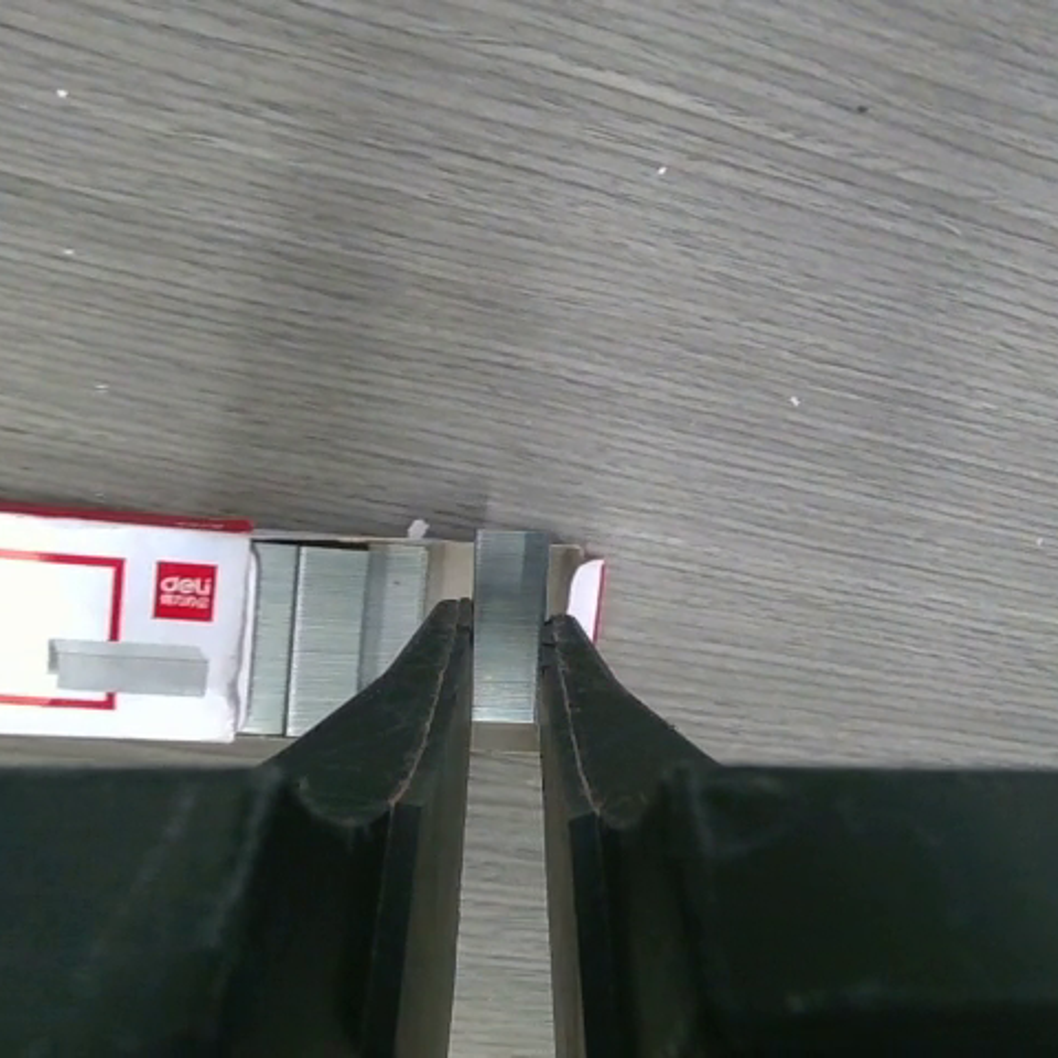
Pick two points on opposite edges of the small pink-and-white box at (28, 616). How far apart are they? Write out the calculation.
True size ~ 4.0 cm
Edge pixels: (23, 735), (34, 506)
Apparent size = sqrt((34 - 23)**2 + (735 - 506)**2) = 229 px
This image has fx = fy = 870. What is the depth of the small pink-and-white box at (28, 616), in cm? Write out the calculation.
Distance from the camera = focal length * true size / apparent size = 870 * 4.0 / 229 = 15.2 cm
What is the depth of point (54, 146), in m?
0.14
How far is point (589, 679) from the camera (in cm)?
11.0
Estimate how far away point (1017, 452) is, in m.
0.19
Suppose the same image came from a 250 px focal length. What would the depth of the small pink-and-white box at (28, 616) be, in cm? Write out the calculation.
Distance from the camera = focal length * true size / apparent size = 250 * 4.0 / 229 = 4.4 cm
